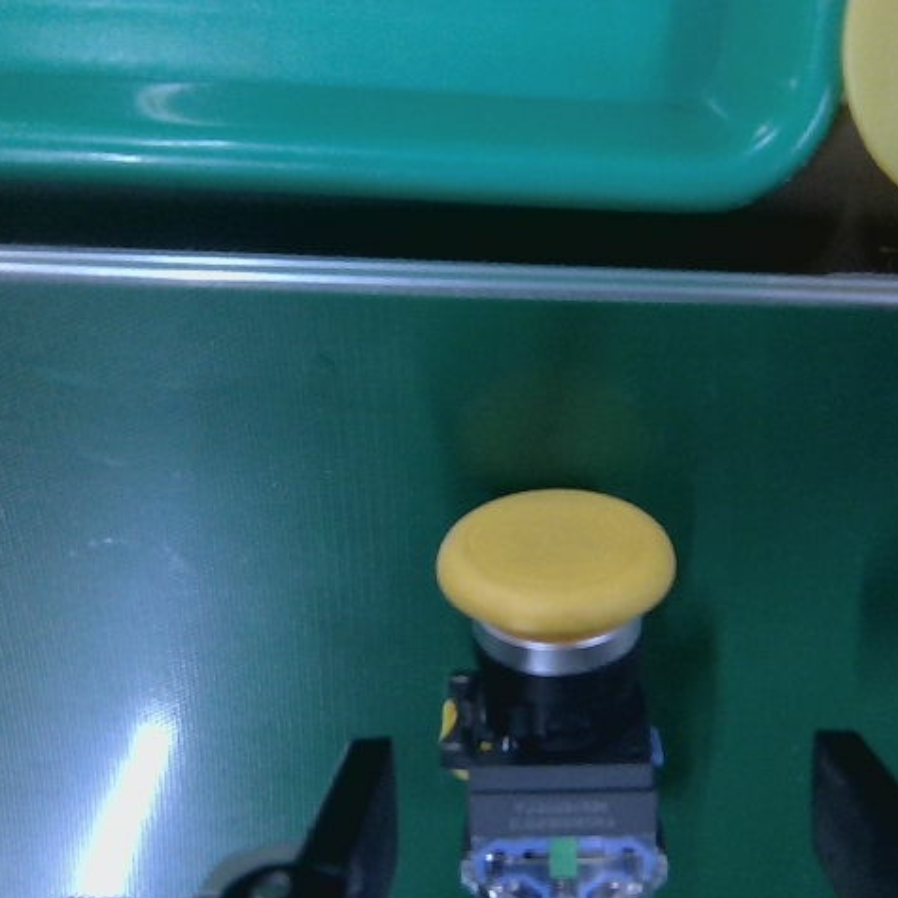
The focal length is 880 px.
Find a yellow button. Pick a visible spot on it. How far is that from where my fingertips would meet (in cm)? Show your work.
Where the fingertips would meet: at (599, 770), depth ≈ 16.0 cm
Yellow button: at (551, 566), depth ≈ 13.6 cm
Forward = object depth - fingertip depth = 13.6 - 16.0 = -2.4 cm
Right of the fingertips ≈ -0.9 cm
Down from the fingertips ≈ -4.0 cm
Total distance = √(forward² + right² + down²) = √((-2.4)² + (-0.9)² + (-4.0)²) = 4.8 cm
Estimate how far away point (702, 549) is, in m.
0.16
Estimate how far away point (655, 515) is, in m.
0.16
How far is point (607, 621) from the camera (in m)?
0.13
